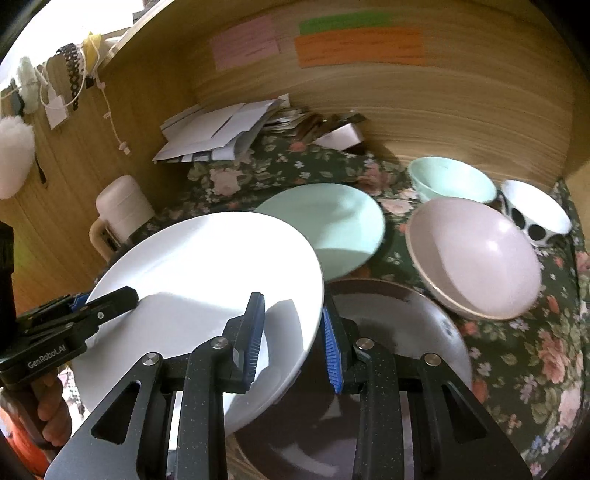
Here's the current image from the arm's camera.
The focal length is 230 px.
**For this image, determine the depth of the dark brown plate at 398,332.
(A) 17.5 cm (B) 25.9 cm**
(A)

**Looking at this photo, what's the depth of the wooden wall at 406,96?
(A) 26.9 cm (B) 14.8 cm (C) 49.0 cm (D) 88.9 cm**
(A)

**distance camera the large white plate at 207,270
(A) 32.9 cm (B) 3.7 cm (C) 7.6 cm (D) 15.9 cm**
(D)

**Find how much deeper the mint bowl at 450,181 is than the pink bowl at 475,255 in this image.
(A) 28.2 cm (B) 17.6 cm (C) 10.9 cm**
(C)

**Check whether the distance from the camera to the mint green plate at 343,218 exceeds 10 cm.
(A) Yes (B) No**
(A)

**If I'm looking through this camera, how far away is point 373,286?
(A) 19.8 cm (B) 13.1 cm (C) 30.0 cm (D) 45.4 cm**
(A)

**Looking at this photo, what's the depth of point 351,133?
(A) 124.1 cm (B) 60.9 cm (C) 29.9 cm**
(C)

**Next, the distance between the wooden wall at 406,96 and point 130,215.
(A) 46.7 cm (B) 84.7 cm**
(A)

